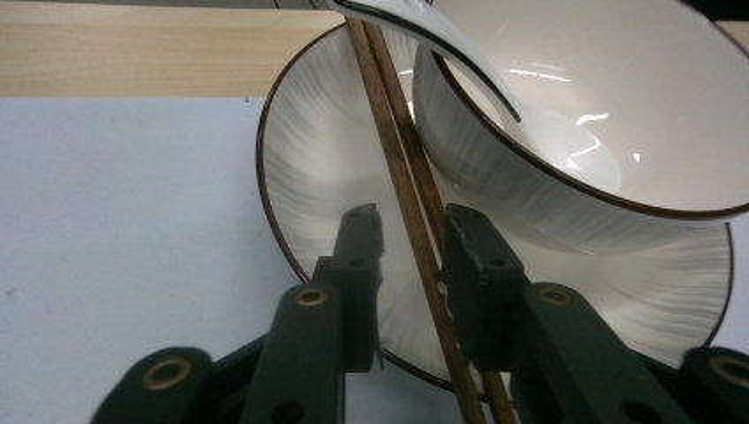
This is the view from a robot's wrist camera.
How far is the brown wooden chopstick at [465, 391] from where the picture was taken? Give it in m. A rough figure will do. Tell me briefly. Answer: About 0.10m.
